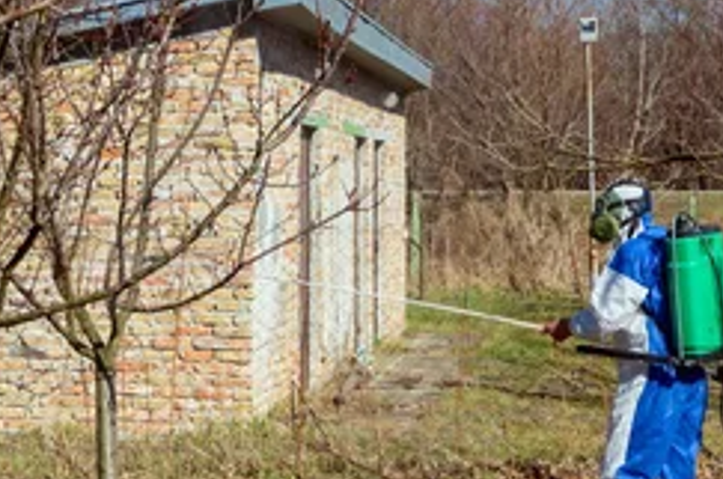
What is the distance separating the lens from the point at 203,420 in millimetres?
11955

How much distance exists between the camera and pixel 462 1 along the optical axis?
126ft

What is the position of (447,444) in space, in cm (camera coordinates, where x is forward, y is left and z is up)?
(1171, -58, -138)

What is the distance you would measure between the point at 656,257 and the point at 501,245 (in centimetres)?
1855

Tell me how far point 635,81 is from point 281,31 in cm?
2430

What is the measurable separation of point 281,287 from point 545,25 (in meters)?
26.7

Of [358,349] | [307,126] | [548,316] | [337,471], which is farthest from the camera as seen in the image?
[548,316]

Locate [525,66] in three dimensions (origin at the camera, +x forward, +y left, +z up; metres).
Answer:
(36.22, -3.45, 3.64)

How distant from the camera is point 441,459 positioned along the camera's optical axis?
1117cm

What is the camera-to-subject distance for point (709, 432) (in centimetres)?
1248

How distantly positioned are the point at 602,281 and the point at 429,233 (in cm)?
2012

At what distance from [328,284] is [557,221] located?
1322cm

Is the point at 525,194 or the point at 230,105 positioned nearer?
the point at 230,105

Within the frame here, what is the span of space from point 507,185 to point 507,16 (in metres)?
9.67

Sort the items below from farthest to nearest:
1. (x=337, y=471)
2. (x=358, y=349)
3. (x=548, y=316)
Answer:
(x=548, y=316)
(x=358, y=349)
(x=337, y=471)

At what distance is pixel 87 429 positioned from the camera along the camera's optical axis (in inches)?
473

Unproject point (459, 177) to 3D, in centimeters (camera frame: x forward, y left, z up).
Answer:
(3345, -190, 122)

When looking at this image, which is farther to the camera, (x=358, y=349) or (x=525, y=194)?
(x=525, y=194)

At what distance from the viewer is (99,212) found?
11885mm

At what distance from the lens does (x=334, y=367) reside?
50.3 feet

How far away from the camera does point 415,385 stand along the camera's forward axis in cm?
1512

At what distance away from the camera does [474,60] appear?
35222 millimetres
